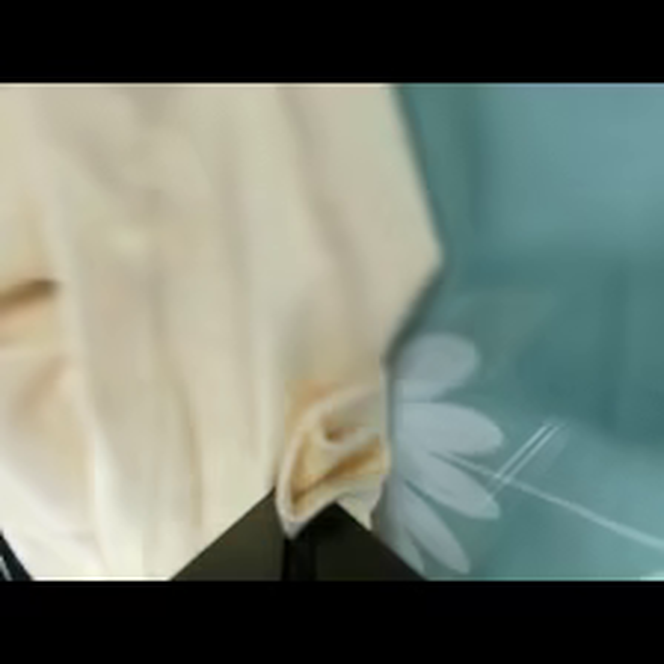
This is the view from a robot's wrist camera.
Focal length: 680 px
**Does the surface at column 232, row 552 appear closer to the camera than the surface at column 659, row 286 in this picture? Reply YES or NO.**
NO.

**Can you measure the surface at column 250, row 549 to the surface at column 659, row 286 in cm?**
9.4 cm.

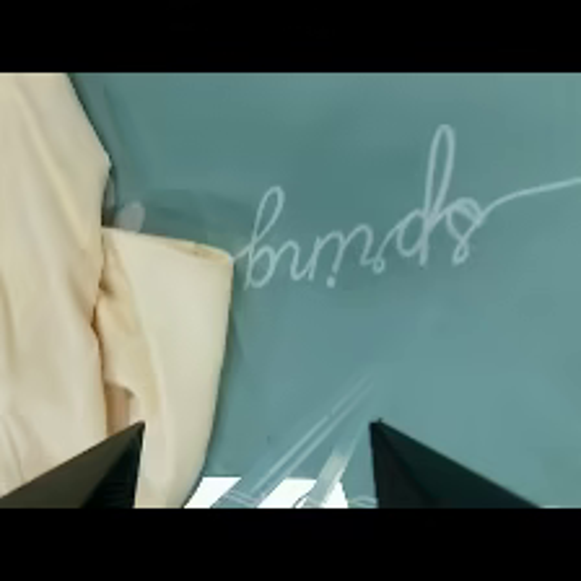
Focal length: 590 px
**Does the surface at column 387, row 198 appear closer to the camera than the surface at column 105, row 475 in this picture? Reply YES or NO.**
NO.

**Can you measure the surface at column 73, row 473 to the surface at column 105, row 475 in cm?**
0.9 cm.

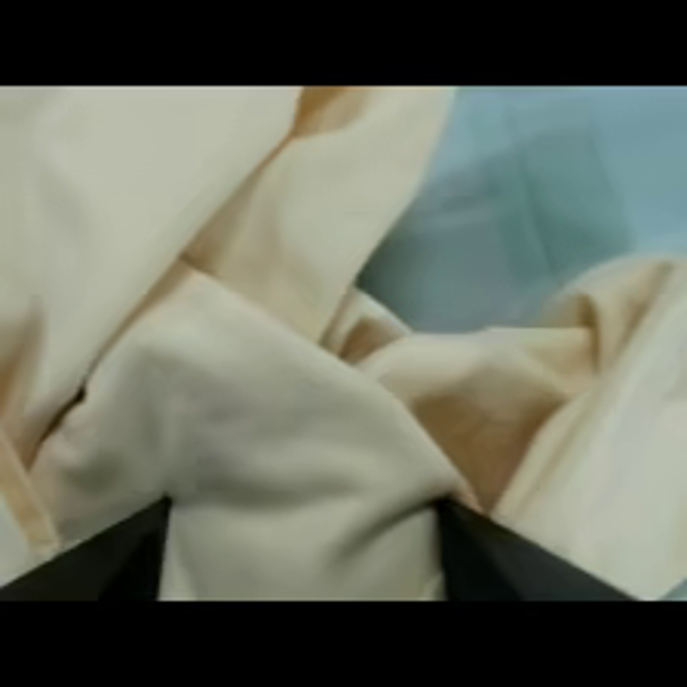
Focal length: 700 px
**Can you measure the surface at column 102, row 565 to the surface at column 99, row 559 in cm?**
0.2 cm.

